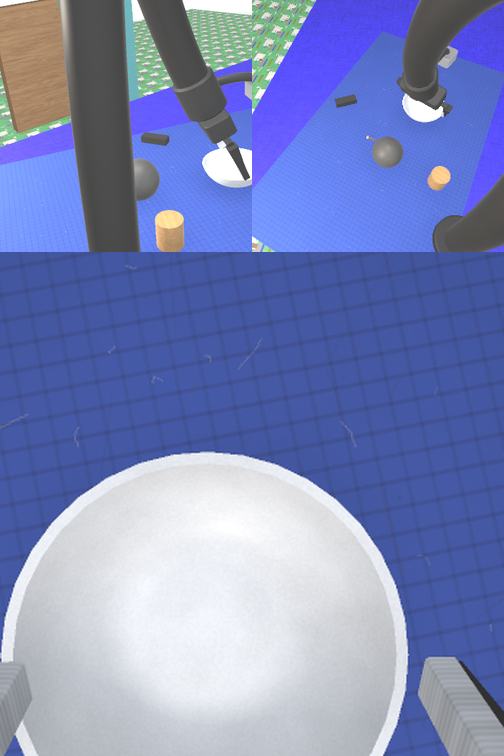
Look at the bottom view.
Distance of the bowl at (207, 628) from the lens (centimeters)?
The depth is 13.8 centimetres.
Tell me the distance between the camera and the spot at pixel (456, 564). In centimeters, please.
About 14.9 centimetres.
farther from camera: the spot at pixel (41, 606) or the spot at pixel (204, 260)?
The more distant is the spot at pixel (204, 260).
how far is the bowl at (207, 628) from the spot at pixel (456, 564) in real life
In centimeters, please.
Looks like 8.6 centimetres.
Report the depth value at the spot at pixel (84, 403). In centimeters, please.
I'd say 14.0 centimetres.
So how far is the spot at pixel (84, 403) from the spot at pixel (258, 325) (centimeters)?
I get 6.4 centimetres.
